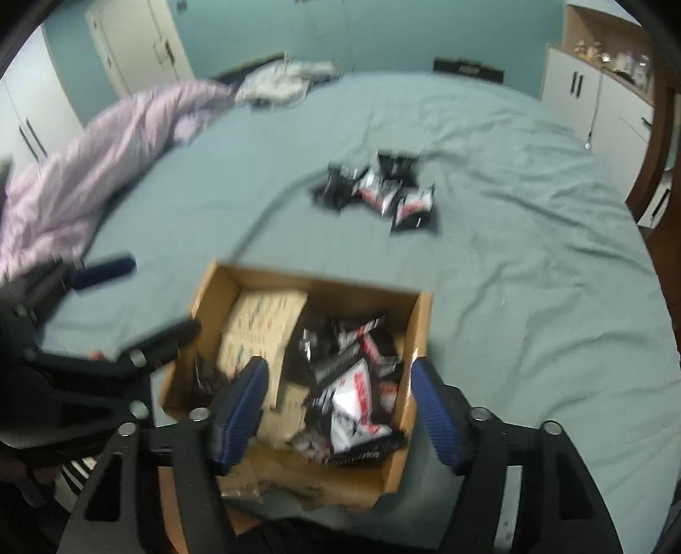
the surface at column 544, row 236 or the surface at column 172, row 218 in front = the surface at column 544, row 236
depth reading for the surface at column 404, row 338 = 22.2 cm
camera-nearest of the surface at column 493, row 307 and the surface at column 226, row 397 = the surface at column 226, row 397
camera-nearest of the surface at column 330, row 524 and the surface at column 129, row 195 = the surface at column 330, row 524
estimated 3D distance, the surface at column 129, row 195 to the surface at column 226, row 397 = 70.0 cm
